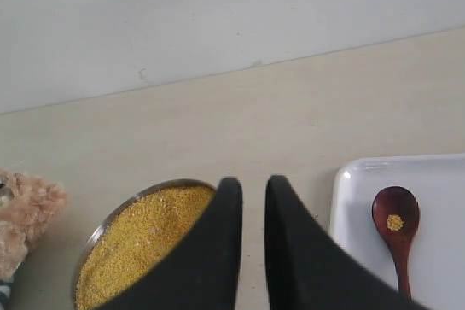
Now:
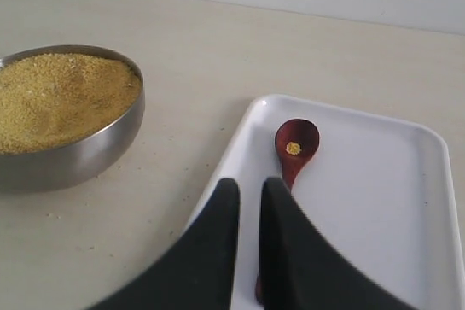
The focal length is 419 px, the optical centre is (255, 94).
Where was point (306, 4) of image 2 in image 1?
[355, 39]
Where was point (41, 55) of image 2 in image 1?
[135, 203]
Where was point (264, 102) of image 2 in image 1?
[348, 174]
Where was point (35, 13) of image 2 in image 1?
[115, 136]
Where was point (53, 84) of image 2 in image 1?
[154, 228]
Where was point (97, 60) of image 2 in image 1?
[183, 192]
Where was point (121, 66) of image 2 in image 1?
[205, 192]
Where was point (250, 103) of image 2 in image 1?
[334, 179]
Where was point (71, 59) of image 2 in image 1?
[161, 198]
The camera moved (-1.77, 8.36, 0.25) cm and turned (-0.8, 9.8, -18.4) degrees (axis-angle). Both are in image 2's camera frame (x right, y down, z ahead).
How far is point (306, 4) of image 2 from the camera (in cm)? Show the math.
Match in image 1: (355, 39)
Lens distortion: small
With the camera's turn undone = (355, 39) rotated by (0.8, -9.8, 18.4) degrees = (296, 57)
Disparity in y = 57 - 4 = 53 px
Pixels from centre = 57 - 94 = -37 px
Depth = (focal length · move down - pixels from centre · move ahead) / disparity = (419 · 8.36 - (-37) · 0.25) / 53 = (3502.84 - (-9.25)) / 53 = 3512.09 / 53 = 66.3 cm
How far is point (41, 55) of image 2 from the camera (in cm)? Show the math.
Match in image 1: (135, 203)
Lens distortion: small
With the camera's turn undone = (135, 203) rotated by (0.8, -9.8, 18.4) degrees = (24, 146)
Disparity in y = 146 - 55 = 91 px
Pixels from centre = 146 - 94 = 52 px
Depth = (focal length · move down - pixels from centre · move ahead) / disparity = (419 · 8.36 - 52 · 0.25) / 91 = (3502.84 - 13) / 91 = 3489.84 / 91 = 38.3 cm
